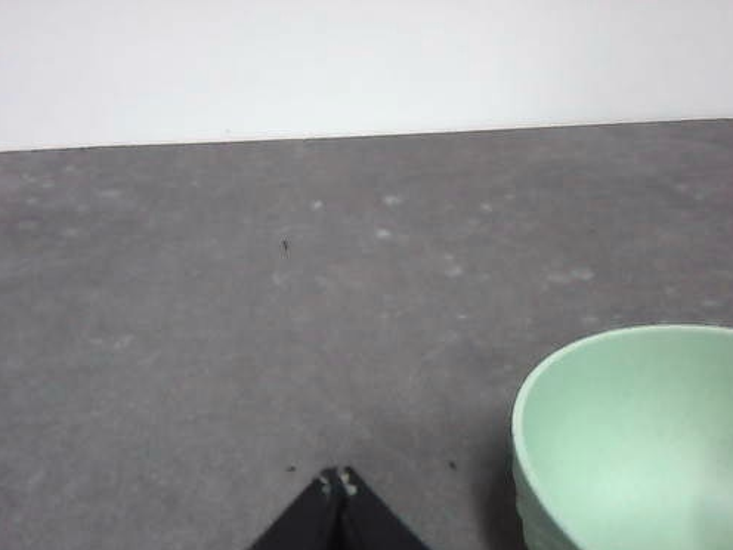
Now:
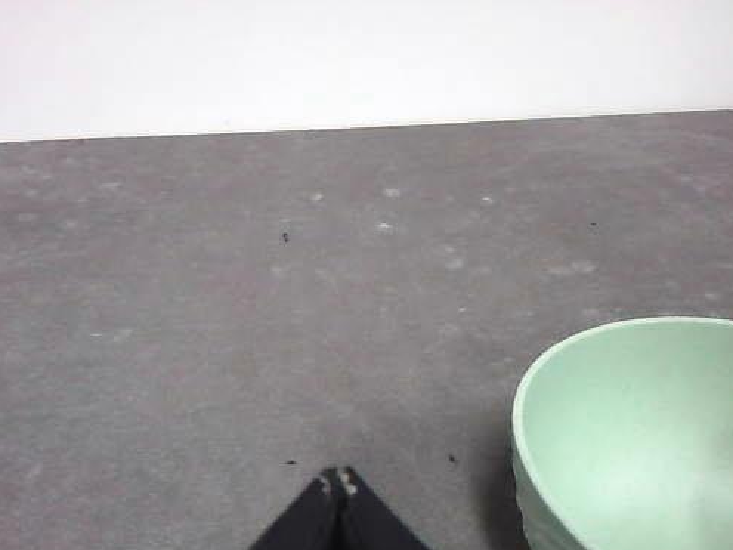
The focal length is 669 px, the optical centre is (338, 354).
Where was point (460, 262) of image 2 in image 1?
[459, 269]
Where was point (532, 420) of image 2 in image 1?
[532, 427]
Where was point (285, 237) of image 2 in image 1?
[286, 245]
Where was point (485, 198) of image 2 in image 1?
[484, 206]
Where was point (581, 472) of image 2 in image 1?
[581, 478]
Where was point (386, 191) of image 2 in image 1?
[386, 199]
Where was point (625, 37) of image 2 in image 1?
[623, 47]
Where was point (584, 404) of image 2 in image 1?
[584, 410]
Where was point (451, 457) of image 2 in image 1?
[451, 464]
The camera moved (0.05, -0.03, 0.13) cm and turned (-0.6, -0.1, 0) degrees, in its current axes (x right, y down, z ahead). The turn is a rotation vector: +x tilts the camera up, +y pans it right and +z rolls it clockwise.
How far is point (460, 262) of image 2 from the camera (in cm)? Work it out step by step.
Match in image 1: (459, 269)
Lens distortion: small
Corrected for the turn = (459, 269) rotated by (0.6, 0.1, 0) degrees = (460, 262)
Parallax in x = 460 - 460 = 0 px, too small to triangulate
Estimated depth: about 47.2 cm
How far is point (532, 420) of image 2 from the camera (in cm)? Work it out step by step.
Match in image 1: (532, 427)
Lens distortion: small
Corrected for the turn = (532, 427) rotated by (0.6, 0.1, 0) degrees = (533, 420)
Parallax in x = 533 - 532 = 1 px, too small to triangulate
Estimated depth: about 22.5 cm
